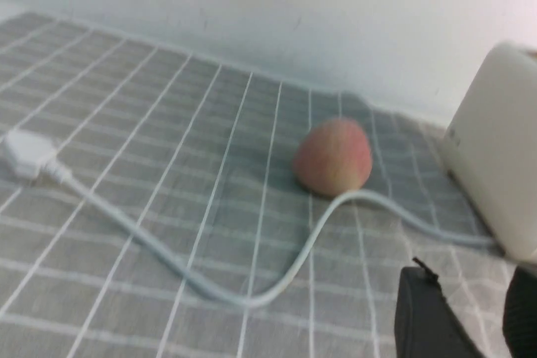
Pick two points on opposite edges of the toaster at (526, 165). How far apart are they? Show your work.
True size ≈ 21.7 cm
Endpoints: (526, 53), (526, 261)
Size in pixels = 261 - 53 = 208 px
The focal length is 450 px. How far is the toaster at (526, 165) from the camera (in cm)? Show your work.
Depth = focal length × true size / size in pixels = 450 × 21.7 / 208 = 46.9 cm
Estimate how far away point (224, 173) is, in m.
0.44
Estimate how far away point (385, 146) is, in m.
0.58
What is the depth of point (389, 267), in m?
0.38
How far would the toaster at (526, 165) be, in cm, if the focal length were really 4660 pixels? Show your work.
Depth = focal length × true size / size in pixels = 4660 × 21.7 / 208 = 486.2 cm
